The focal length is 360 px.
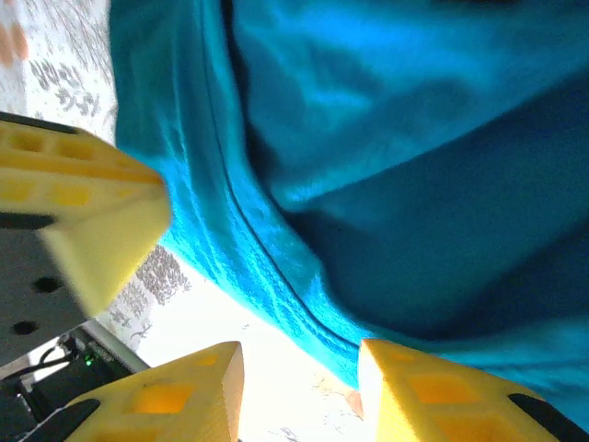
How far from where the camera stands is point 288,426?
0.240m

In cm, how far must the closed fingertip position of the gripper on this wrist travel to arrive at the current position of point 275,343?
13.4

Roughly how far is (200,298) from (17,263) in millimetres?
175

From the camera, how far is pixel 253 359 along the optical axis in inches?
9.42

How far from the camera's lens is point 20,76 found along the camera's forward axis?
0.323 metres

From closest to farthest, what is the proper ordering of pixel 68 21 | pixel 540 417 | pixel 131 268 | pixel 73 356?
pixel 540 417 → pixel 131 268 → pixel 68 21 → pixel 73 356

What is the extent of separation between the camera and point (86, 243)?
95 mm

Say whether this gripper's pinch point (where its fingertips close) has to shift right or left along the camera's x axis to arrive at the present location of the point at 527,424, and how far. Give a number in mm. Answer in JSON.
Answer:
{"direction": "right", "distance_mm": 35}

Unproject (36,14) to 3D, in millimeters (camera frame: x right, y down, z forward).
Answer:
(-201, -159, 273)

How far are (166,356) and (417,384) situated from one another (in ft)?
0.976

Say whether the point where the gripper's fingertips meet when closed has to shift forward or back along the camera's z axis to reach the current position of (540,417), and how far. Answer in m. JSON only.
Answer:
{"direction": "back", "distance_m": 0.037}

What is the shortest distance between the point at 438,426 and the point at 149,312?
30.0 cm

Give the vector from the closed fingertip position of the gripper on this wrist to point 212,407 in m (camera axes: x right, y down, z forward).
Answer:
(-0.016, -0.002, -0.030)

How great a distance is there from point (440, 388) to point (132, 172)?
0.350 ft

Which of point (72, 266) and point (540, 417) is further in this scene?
point (72, 266)

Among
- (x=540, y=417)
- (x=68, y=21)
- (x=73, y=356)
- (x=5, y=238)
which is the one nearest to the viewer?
(x=540, y=417)

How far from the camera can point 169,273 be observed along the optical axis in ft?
0.888

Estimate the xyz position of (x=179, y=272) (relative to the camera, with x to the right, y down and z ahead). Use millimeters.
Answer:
(-85, 37, 261)

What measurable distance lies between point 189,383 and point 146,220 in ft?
0.193

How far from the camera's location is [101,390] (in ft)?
0.221

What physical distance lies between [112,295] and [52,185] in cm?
3.6

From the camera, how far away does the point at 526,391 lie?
0.209 ft

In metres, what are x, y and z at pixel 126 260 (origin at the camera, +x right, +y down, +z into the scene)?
(-0.052, 0.012, 0.109)

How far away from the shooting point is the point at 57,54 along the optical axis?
0.274 m

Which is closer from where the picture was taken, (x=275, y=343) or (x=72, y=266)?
(x=72, y=266)

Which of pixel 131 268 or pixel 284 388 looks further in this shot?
pixel 284 388

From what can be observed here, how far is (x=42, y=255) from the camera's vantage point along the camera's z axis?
89mm
